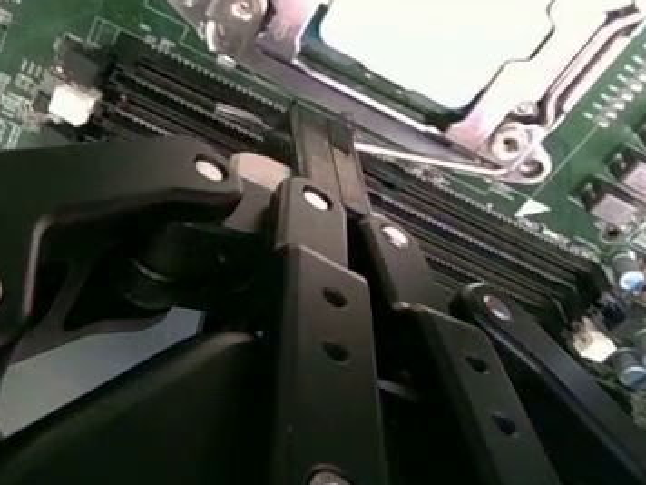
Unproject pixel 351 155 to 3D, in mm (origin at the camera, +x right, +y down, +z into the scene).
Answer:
(5, -18, 148)

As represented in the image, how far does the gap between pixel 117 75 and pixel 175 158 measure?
53 millimetres

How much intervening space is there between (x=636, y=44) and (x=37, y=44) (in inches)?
5.36

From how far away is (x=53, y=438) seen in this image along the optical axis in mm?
64

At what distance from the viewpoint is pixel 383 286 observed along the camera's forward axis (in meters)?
0.11

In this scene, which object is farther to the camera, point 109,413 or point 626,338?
point 626,338

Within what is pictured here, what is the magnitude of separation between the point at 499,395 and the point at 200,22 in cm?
10.6

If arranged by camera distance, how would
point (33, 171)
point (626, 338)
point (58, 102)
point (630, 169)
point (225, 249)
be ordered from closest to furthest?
point (33, 171)
point (225, 249)
point (58, 102)
point (630, 169)
point (626, 338)

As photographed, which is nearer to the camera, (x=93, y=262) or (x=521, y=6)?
(x=93, y=262)

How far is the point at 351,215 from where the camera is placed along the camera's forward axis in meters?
0.13

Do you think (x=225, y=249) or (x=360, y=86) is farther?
(x=360, y=86)

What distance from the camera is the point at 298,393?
74 mm

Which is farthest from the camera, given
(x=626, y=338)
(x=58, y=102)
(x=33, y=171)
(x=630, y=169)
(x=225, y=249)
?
(x=626, y=338)

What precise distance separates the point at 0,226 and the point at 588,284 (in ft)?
0.53

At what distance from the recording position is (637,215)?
192mm

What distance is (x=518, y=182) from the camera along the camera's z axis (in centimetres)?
18.4

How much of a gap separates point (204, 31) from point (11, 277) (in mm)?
97

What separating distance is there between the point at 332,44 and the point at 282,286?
0.260 feet

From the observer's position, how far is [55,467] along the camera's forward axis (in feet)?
0.20

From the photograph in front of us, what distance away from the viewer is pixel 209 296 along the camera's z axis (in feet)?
0.37

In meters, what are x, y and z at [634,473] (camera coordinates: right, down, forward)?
(0.039, 0.029, 0.097)

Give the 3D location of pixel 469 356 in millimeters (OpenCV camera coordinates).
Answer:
(19, 15, 97)

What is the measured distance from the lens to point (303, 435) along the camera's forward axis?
0.07 meters
